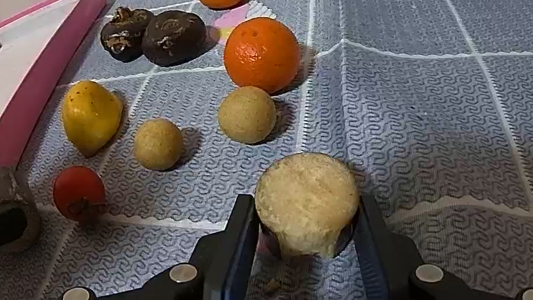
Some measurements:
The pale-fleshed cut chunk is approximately 3.3cm in width.
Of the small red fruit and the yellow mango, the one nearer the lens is the small red fruit.
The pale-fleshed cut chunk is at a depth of 10.8cm.
